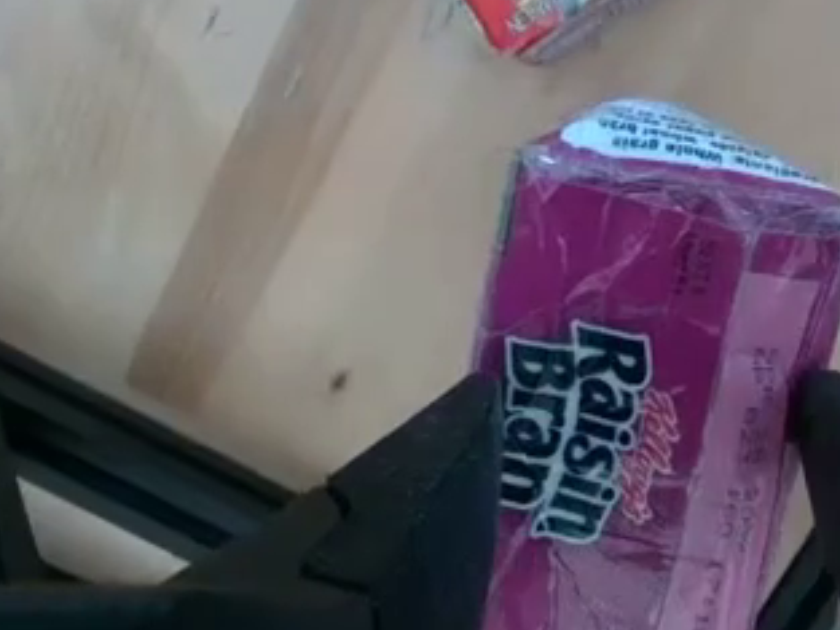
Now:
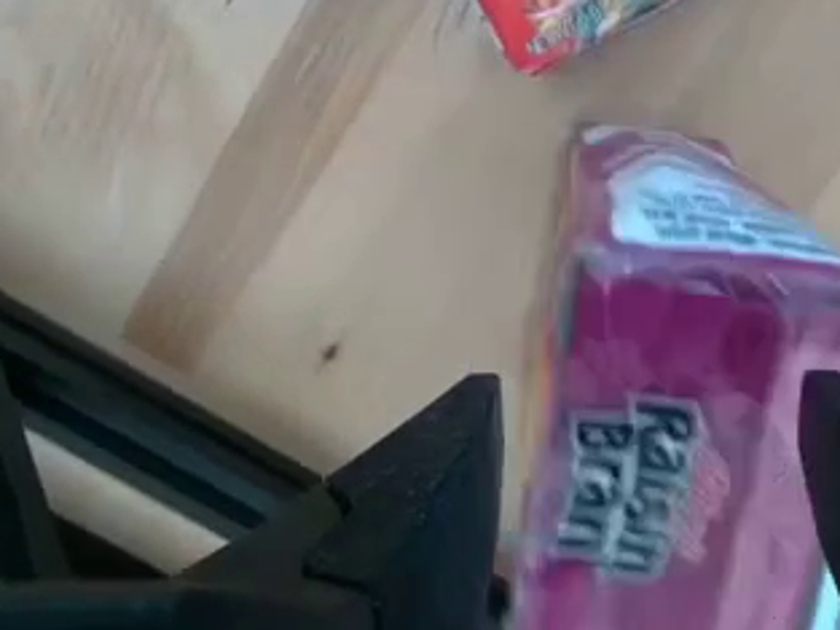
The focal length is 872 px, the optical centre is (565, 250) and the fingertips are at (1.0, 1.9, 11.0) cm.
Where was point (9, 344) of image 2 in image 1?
[6, 392]
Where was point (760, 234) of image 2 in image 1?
[728, 153]
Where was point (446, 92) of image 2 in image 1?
[436, 100]
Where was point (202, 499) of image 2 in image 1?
[208, 543]
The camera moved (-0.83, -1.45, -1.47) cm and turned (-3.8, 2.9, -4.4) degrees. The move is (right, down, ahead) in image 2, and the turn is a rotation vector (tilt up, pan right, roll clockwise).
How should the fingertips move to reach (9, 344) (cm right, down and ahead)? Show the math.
Same point in image 1: (6, 392)
Lens distortion: small
Corrected for the turn = (6, 392) rotated by (3.8, -2.9, 4.4) degrees = (-62, 291)
Disparity in x = -62 − 9 = -71 px
Pixels from centre = -62 − 565 = -627 px
Depth = (focal length × move right − pixels from centre × move ahead) / disparity = (872 × (-0.83) − (-627) × (-1.47)) / (-71) = (-723.76 − 921.69) / (-71) = -1645.45 / (-71) = 23.2 cm
Right of the camera ≈ -15.0 cm
Down from the camera ≈ 2.5 cm
From the fingertips = (right, down, depth) − fingertips = (-15.0, 2.5, 23.2) − (1.0, 1.9, 11.0) = (-16.0, 0.6, 12.2) cm
Between the fingers? no
